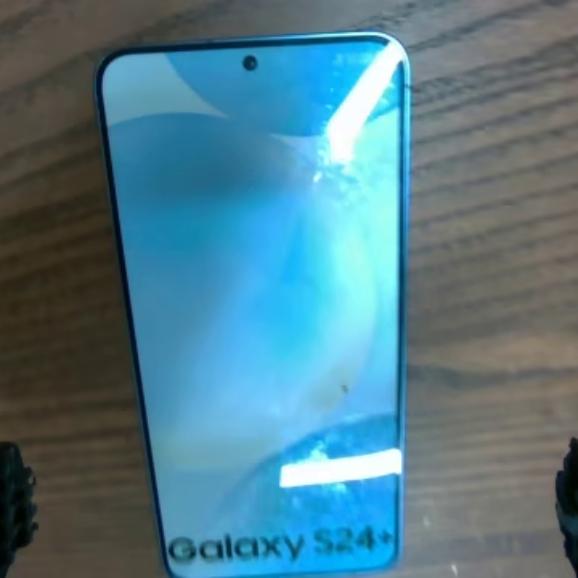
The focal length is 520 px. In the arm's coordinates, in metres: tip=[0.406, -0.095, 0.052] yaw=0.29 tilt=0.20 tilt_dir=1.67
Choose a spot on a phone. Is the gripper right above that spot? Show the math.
Phone: pixel (256, 122)
Going straight down, the gripper lands at: (270, 366)
Error right in the picture ≈ -0.004 m
Error up in the picture ≈ 0.064 m
Picture right, in the arm's axes = (cos(yaw), sin(yaw)) = (cos(0.29), sin(0.29)) = (0.958, 0.286)
Picture up, in the arm's axes = (-sin(yaw), cos(yaw)) = (-0.286, 0.958)
Move = error right × picture right + error up × picture up = -0.004 × (0.958, 0.286) + 0.064 × (-0.286, 0.958) = (-0.022, 0.060) m
Goal = tip + move = (0.406, -0.095) + (-0.022, 0.060) = (0.384, -0.035) m
Length of the move = √((-0.022)² + 0.060²) = 0.064 m
Lined up (within 0.02 m)? 0.064 ≥ 0.02, so no
